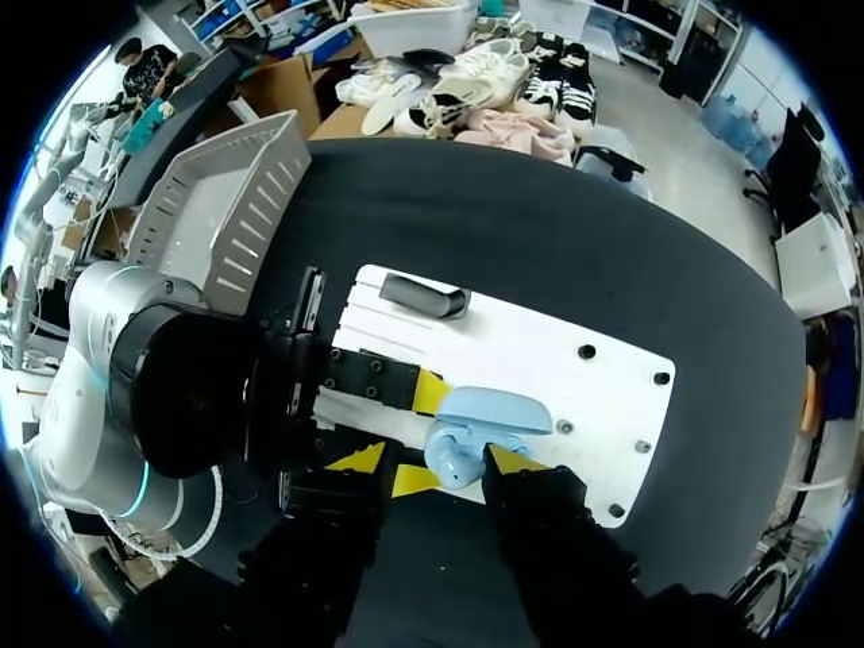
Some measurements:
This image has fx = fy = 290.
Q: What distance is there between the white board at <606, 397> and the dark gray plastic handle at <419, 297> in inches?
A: 6.6
